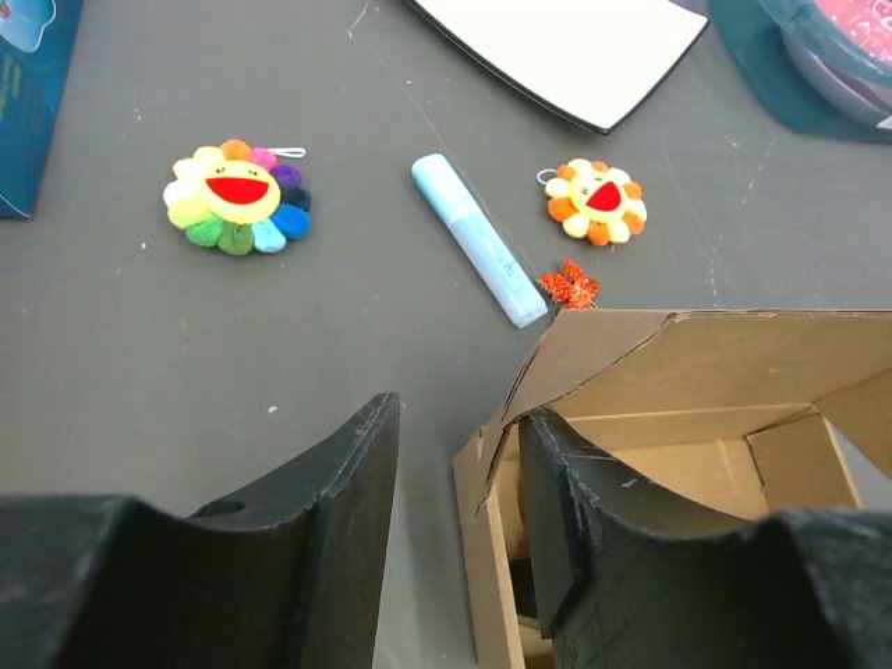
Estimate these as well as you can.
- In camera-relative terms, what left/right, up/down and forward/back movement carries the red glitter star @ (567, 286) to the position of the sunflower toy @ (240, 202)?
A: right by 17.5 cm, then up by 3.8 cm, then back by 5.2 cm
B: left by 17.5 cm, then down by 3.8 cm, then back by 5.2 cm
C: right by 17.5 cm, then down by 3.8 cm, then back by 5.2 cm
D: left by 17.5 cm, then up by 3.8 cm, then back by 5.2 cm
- D: left by 17.5 cm, then up by 3.8 cm, then back by 5.2 cm
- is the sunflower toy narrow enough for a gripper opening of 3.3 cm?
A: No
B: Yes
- A: No
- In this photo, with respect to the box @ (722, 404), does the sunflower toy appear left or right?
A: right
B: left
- B: left
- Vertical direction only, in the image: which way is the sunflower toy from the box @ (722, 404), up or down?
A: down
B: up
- B: up
